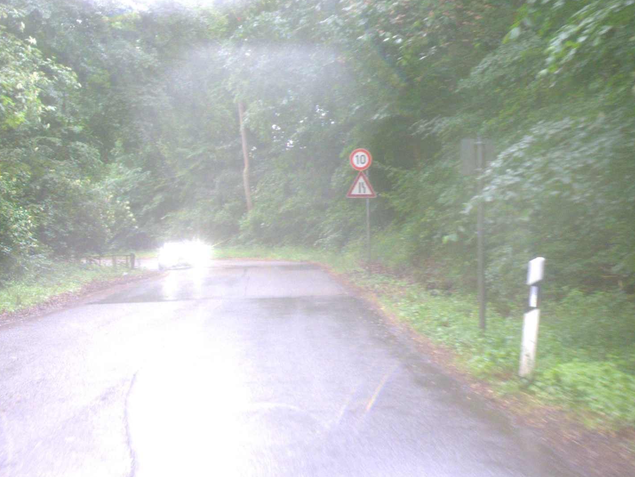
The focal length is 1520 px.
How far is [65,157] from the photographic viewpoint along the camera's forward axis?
182 feet

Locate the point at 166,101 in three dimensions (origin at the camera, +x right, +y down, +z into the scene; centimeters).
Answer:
(-628, -563, 6333)

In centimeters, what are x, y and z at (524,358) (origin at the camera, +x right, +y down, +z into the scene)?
(201, 116, 1473)

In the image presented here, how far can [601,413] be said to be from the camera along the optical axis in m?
11.5

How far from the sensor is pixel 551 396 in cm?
1293

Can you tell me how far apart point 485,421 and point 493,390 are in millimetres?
2096

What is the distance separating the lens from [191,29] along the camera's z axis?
75.1 m

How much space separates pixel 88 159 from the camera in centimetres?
6675

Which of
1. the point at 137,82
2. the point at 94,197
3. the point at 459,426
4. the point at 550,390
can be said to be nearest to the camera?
the point at 459,426

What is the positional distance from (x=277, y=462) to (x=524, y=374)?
5519mm

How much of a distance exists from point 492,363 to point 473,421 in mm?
3384

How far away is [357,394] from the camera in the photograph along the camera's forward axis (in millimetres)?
13809

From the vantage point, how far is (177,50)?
6826cm

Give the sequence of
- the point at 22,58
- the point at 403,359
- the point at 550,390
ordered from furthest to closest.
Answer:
the point at 22,58 > the point at 403,359 > the point at 550,390

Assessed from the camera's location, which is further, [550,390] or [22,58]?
[22,58]

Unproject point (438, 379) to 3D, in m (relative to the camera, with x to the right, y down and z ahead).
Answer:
(1.20, 1.38, 15.04)

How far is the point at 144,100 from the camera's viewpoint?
63270 mm

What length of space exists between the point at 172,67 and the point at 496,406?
55.0 meters

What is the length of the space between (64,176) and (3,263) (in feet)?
50.3

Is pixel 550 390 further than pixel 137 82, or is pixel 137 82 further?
pixel 137 82

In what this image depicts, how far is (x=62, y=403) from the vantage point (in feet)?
43.1

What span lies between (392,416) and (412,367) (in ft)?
14.1

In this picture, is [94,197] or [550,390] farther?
[94,197]
